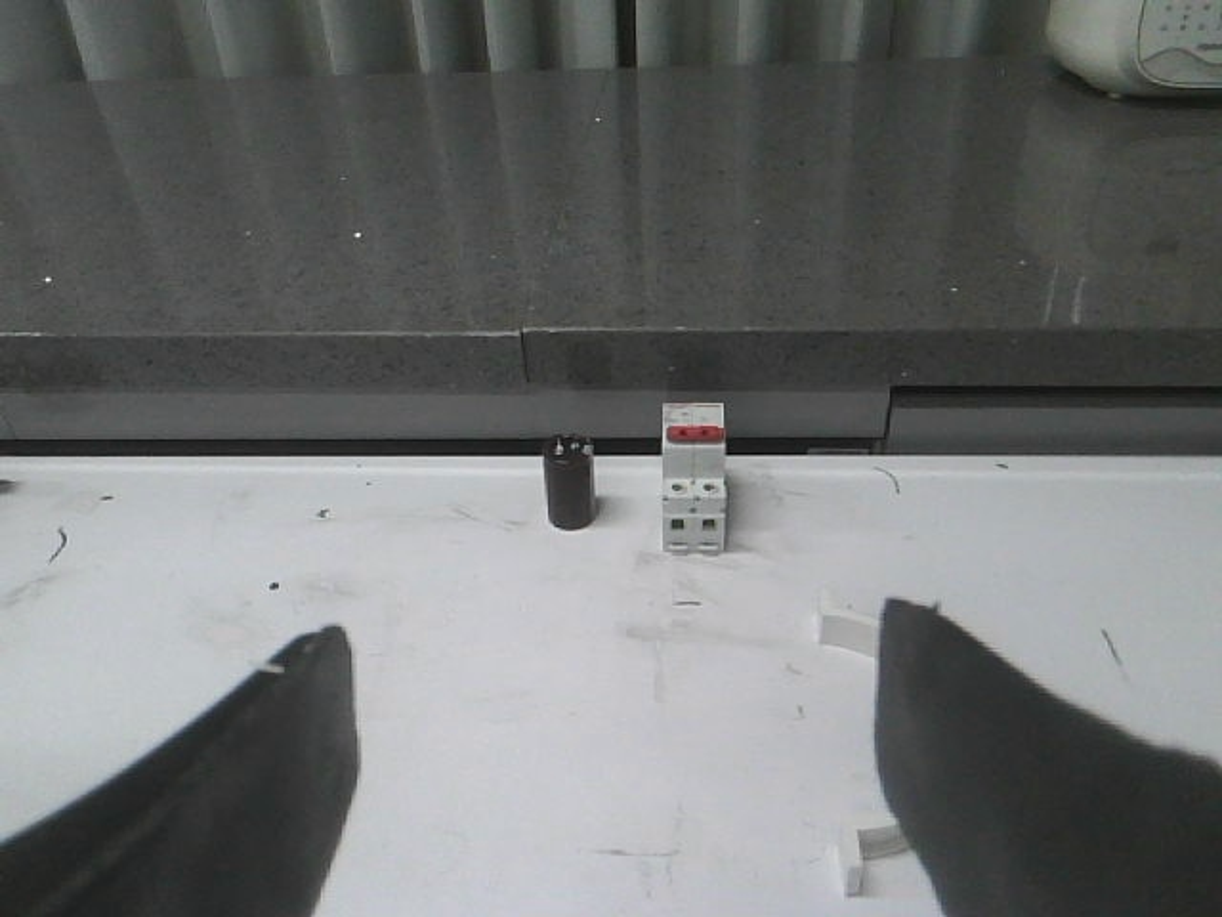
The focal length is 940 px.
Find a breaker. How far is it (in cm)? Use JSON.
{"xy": [694, 428], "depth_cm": 51.6}
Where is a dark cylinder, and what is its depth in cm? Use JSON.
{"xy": [566, 453], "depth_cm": 54.1}
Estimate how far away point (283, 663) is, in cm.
10.1
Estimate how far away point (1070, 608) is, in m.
0.489
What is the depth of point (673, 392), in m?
0.586
